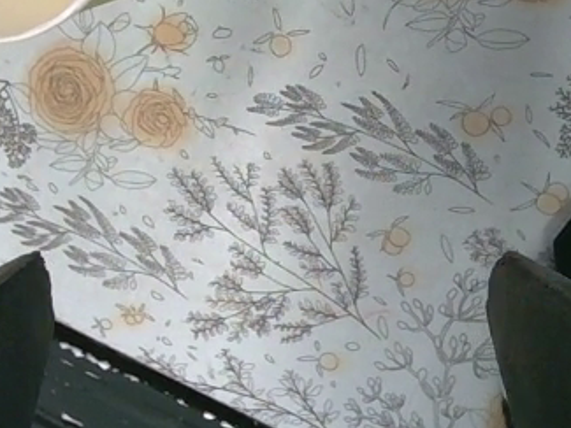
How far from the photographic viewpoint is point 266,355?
0.365m

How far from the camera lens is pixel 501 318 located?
0.468 ft

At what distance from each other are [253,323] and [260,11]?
0.473ft

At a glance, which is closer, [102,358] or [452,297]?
[452,297]

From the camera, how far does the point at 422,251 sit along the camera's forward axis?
0.343 m

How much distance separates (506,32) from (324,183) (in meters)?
0.100

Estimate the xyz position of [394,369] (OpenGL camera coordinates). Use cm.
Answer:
(5.1, -7.2, -36.0)

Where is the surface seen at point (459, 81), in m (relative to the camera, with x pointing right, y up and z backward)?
(0.073, 0.056, -0.320)

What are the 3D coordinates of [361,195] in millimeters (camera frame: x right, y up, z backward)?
(33, 8, -339)

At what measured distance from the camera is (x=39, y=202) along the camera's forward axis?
356mm

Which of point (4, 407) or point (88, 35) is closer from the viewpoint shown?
point (4, 407)

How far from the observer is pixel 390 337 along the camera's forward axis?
35.6cm

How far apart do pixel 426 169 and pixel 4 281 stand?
0.235m

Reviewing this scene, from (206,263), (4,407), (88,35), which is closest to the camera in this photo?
(4,407)

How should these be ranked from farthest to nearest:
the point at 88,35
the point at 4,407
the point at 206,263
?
1. the point at 206,263
2. the point at 88,35
3. the point at 4,407

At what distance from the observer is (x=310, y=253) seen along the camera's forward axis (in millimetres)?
349

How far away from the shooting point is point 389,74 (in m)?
0.322

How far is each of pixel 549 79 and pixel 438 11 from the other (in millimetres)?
54

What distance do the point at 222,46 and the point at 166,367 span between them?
158 mm

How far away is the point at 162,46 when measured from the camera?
32.9 cm

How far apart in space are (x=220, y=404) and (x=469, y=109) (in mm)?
185

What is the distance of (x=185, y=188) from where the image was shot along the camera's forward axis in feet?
1.137

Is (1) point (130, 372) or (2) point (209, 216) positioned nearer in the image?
(2) point (209, 216)
